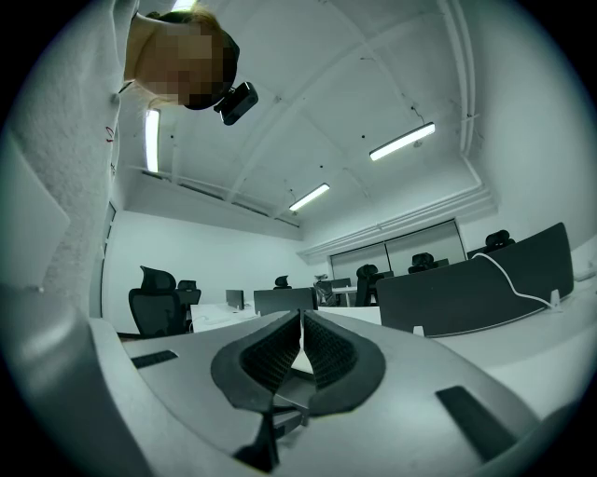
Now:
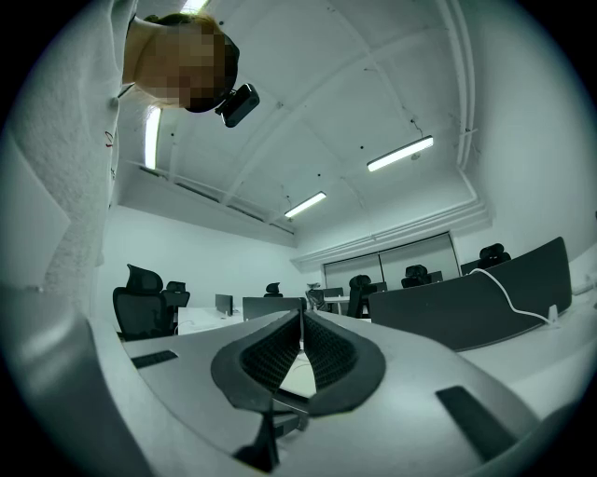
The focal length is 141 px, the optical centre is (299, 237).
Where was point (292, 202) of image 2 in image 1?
[296, 196]
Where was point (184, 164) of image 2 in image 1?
[186, 165]
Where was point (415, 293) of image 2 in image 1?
[419, 280]
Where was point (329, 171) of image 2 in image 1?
[331, 163]
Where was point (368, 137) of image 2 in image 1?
[370, 126]
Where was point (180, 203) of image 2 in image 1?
[185, 203]
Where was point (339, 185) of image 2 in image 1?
[342, 176]
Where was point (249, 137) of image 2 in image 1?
[249, 133]
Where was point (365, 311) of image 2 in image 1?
[373, 300]
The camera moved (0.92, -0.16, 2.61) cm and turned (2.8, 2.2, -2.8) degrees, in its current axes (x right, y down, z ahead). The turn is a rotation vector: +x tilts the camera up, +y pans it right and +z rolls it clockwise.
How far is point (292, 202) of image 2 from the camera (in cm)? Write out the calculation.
In image 1: (296, 196)
Lens distortion: small
Without the rotation = (296, 196) rotated by (-2.8, -2.2, 2.8) degrees = (292, 203)
Disparity in y = 203 - 202 = 1 px, too small to triangulate
Depth ≈ 372.0 cm
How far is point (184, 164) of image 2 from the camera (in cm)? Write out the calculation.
In image 1: (186, 165)
Lens distortion: too large to triangulate
Depth ≈ 228.2 cm
